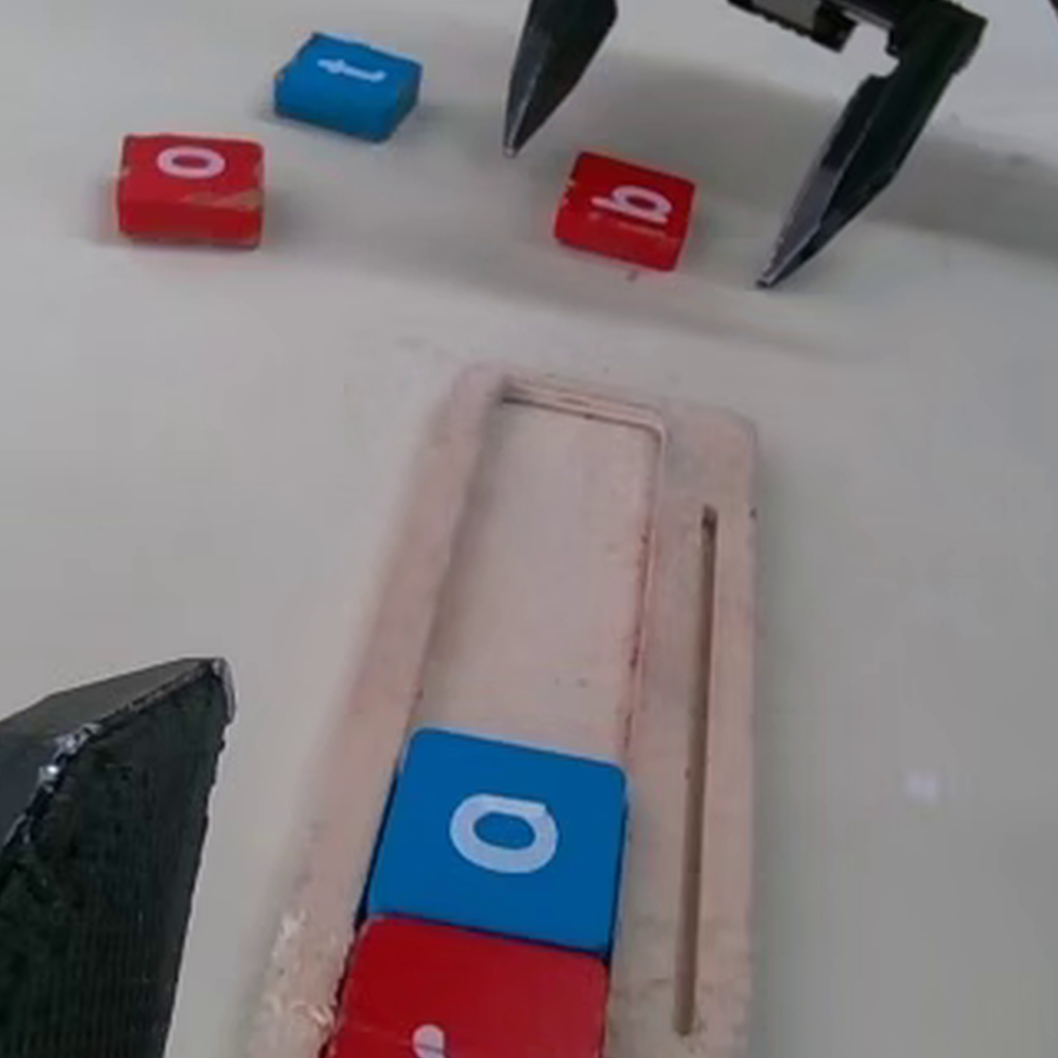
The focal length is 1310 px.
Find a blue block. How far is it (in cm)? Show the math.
Location: (500, 841)
Edge pixels: (387, 818), (618, 859)
Size in the image = √((618 − 387)² + (859 − 818)²) = 235 px
Actual size ≈ 3.2 cm
Depth = focal length × actual size ÷ size in the image = 1310 × 3.2 ÷ 235 = 17.8 cm
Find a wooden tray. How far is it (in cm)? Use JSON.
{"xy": [567, 600], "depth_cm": 22.1}
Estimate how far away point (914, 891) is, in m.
0.194
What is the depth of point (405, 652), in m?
0.204
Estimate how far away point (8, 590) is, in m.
0.199
